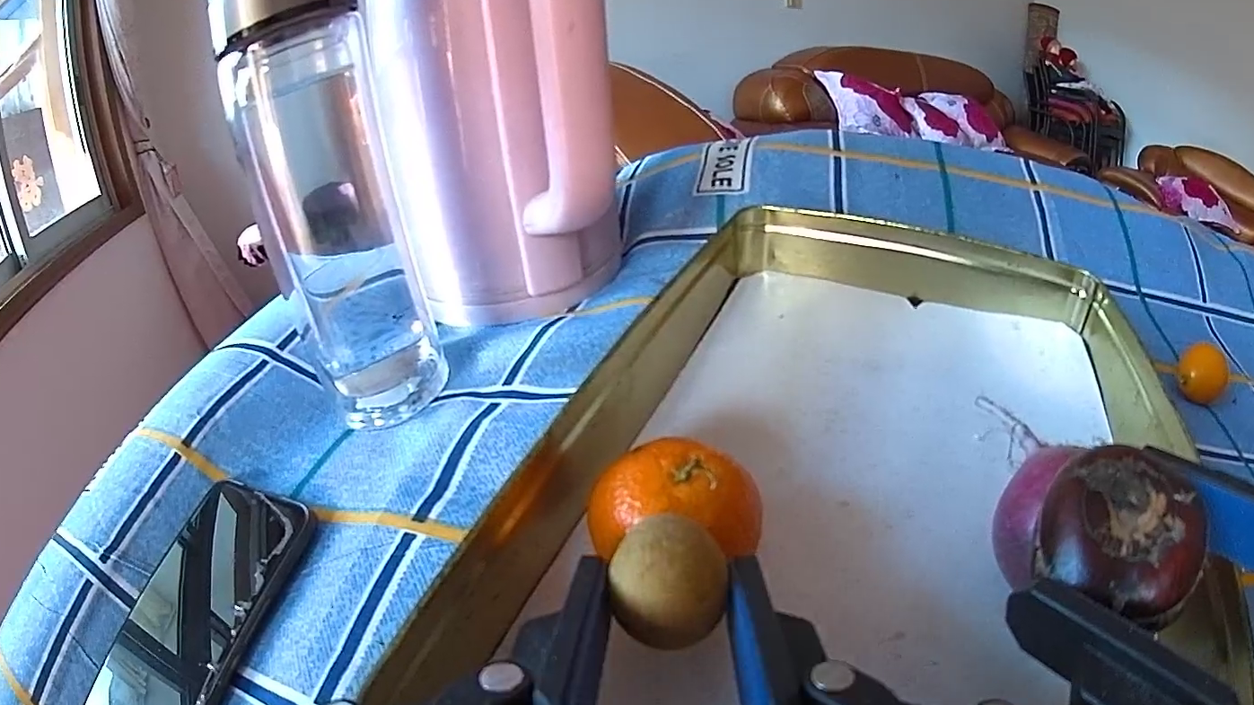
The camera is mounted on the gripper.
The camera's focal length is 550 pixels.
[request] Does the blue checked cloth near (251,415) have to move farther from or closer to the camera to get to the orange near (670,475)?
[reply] Closer.
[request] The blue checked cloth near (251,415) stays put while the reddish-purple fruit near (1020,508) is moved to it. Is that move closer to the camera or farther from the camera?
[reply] Farther.
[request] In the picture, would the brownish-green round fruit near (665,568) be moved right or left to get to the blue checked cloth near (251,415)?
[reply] Left.
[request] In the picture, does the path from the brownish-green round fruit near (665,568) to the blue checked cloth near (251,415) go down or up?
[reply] Up.
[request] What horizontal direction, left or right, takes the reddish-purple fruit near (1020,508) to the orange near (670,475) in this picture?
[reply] Left.
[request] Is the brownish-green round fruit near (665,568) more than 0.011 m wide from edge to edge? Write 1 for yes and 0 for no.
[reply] 1
